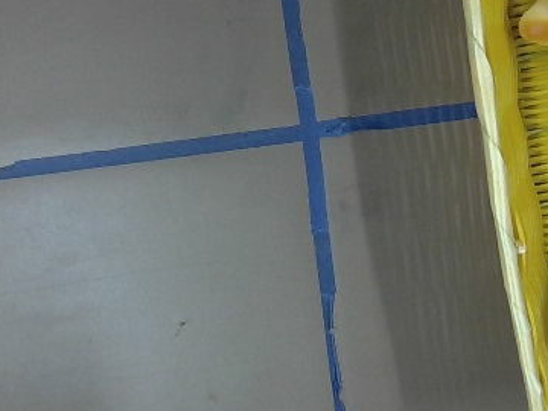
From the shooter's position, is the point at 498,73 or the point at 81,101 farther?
the point at 81,101

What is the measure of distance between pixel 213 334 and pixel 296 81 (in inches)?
6.42

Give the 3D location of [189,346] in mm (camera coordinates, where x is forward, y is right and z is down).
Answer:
(445, -52, 87)

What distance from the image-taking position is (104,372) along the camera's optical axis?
1.479 feet

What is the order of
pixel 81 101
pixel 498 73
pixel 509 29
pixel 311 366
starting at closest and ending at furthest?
1. pixel 498 73
2. pixel 509 29
3. pixel 81 101
4. pixel 311 366

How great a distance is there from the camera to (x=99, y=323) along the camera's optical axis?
0.443 meters

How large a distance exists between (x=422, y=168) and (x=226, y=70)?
12.7 centimetres

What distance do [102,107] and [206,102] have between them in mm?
59

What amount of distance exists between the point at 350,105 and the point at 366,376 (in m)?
0.171

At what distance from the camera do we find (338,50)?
0.398 meters

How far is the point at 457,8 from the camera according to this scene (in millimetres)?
390

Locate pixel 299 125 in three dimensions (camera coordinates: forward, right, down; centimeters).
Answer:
(40.9, 1.5, -4.6)

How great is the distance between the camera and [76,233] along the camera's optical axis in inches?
16.92

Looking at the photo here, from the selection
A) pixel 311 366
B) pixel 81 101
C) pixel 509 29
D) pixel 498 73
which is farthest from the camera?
pixel 311 366

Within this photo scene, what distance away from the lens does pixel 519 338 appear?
356 mm

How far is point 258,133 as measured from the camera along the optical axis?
41.1cm

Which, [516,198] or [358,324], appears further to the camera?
[358,324]

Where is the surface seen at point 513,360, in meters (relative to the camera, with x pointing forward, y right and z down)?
(0.438, 0.151, 0.098)

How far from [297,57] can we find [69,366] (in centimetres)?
23.7

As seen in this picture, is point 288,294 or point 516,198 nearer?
point 516,198

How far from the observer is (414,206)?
418 millimetres

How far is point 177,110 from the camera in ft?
1.345

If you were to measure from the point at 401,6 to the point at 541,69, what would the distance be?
87 millimetres
